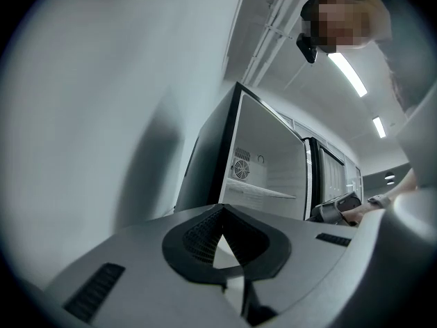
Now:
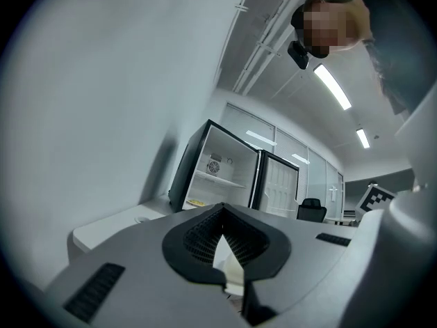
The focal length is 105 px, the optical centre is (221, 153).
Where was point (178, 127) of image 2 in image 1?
[183, 108]
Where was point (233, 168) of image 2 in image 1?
[266, 169]
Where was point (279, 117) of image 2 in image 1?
[295, 109]
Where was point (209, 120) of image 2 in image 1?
[238, 84]
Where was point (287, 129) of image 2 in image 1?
[305, 122]
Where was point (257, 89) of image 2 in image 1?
[267, 80]
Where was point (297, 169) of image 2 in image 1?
[342, 163]
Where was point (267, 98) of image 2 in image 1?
[279, 90]
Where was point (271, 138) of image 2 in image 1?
hidden
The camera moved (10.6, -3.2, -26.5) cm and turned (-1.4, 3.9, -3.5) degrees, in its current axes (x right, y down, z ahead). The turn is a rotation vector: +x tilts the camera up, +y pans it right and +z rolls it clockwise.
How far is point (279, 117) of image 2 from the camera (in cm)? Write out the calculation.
Match in image 1: (295, 109)
Lens distortion: too large to triangulate
Estimated depth ≈ 213.1 cm
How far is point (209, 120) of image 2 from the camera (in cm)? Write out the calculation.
Match in image 1: (238, 84)
Lens distortion: too large to triangulate
Estimated depth ≈ 53.3 cm
